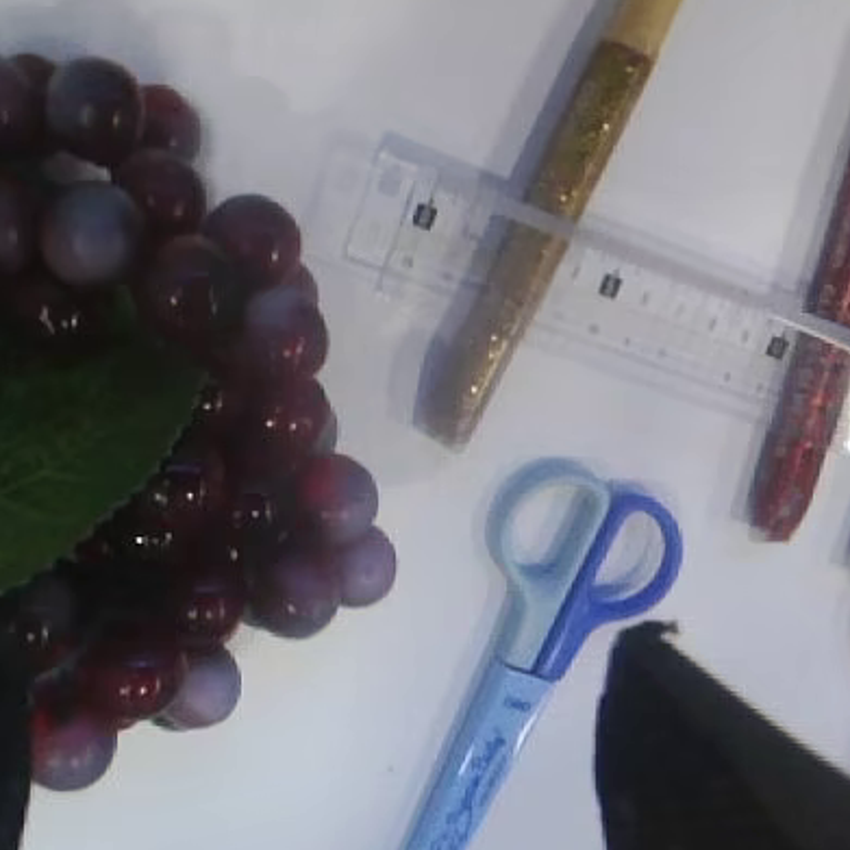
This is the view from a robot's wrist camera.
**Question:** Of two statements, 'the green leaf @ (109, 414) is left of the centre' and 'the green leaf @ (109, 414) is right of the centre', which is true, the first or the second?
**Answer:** the first

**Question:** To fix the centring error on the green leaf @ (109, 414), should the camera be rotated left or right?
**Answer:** left

